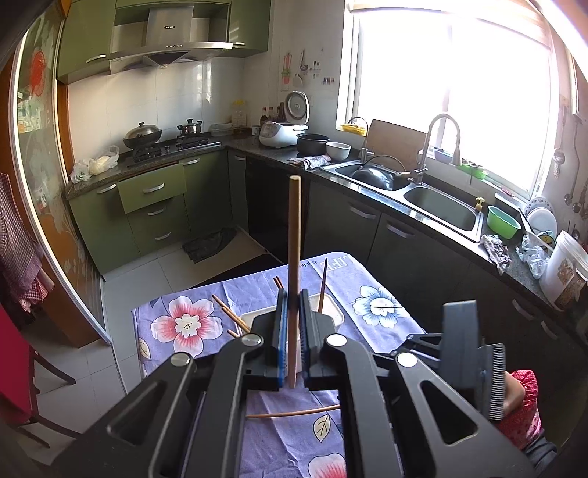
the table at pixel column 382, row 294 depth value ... 54.2cm
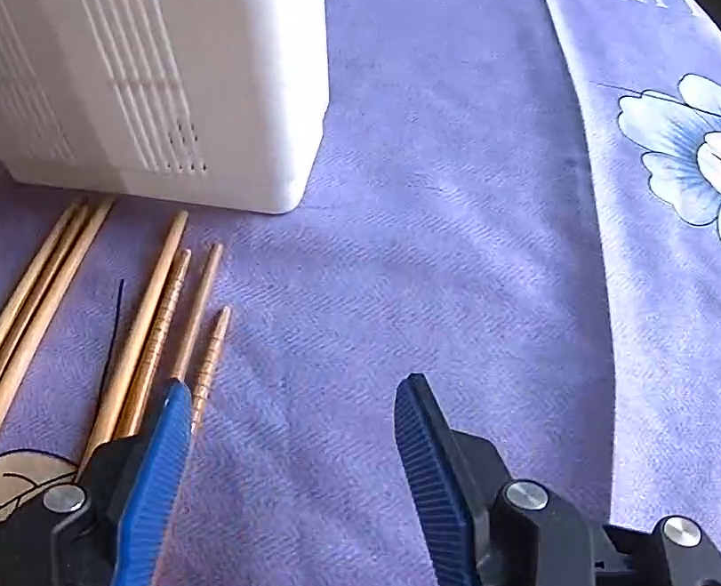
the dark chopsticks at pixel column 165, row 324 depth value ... 15.9cm
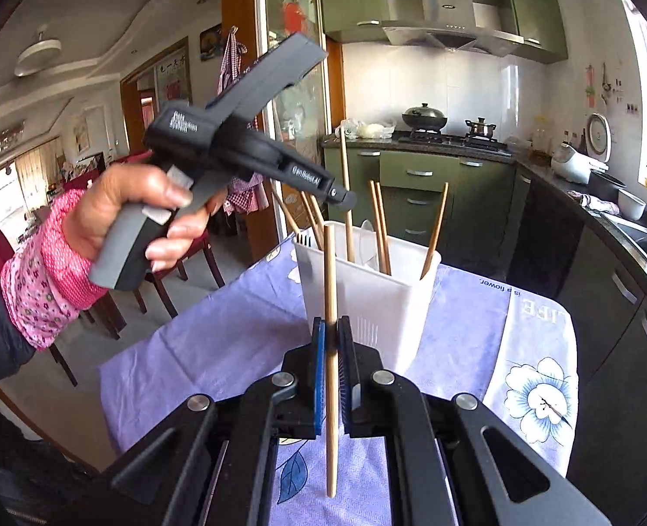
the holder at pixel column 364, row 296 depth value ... 23.7cm
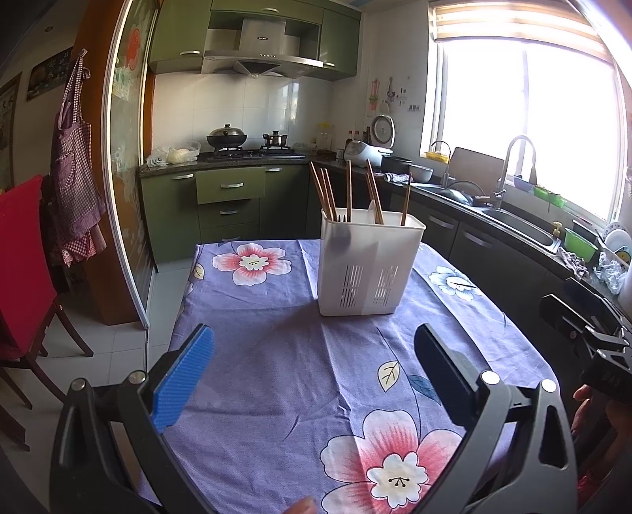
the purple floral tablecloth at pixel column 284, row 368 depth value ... 28.0cm
